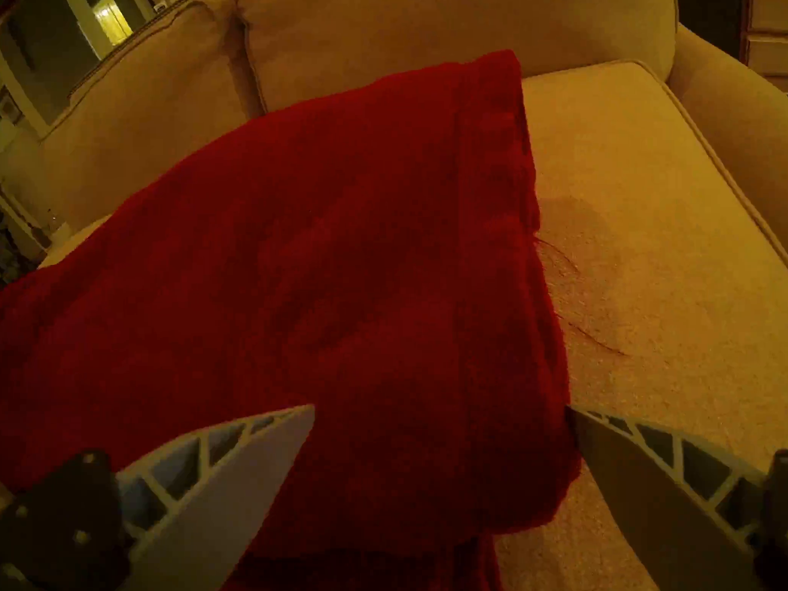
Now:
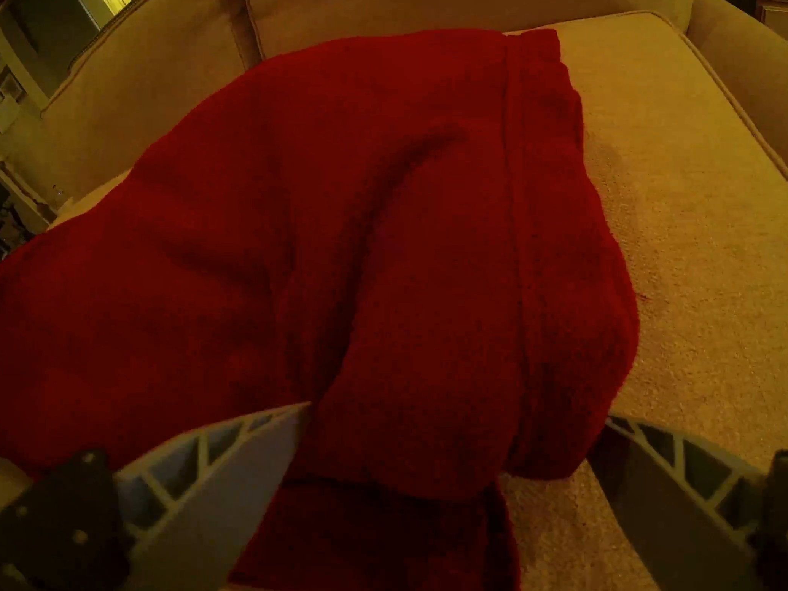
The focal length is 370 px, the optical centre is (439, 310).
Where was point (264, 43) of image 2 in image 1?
[262, 87]
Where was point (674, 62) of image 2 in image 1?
[654, 115]
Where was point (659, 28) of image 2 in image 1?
[642, 78]
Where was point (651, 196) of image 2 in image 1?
[628, 253]
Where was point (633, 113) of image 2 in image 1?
[613, 170]
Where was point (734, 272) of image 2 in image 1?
[706, 327]
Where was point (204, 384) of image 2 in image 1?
hidden
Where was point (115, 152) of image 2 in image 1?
[114, 186]
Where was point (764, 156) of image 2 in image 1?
[738, 208]
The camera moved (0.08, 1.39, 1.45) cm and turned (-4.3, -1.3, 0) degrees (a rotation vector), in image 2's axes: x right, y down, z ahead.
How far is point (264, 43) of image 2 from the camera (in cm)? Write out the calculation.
In image 1: (262, 87)
Lens distortion: too large to triangulate
Depth by eye ≈ 50.2 cm
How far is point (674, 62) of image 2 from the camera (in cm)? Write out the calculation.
In image 1: (654, 115)
Lens distortion: too large to triangulate
Depth by eye ≈ 28.8 cm
